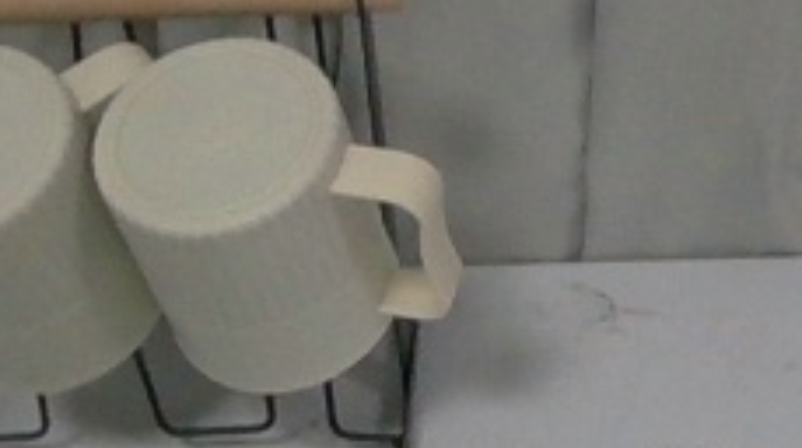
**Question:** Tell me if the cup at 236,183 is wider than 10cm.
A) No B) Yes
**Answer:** A)

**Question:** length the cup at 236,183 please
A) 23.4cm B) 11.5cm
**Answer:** B)

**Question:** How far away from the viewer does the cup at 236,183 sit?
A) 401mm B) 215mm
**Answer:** A)

